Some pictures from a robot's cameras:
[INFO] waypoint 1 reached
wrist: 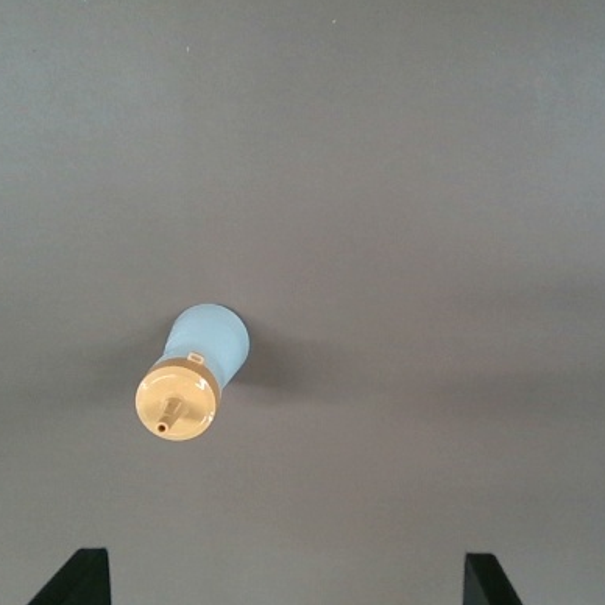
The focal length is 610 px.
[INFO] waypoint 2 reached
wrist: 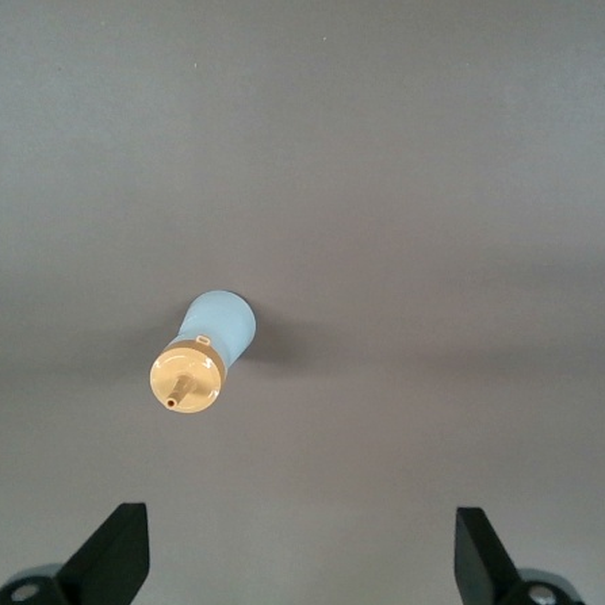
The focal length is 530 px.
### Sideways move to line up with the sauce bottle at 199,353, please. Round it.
9 cm left

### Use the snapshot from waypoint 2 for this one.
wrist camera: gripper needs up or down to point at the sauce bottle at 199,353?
up

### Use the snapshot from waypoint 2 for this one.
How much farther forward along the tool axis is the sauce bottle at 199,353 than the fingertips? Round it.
23 cm

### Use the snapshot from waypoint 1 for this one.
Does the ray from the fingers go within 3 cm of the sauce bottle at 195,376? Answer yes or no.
no

